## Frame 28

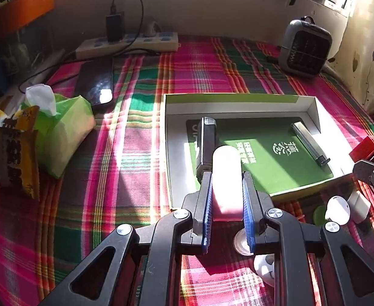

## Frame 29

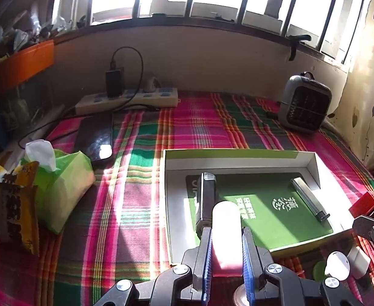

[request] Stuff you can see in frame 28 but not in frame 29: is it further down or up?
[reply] down
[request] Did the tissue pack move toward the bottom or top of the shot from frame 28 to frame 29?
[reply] bottom
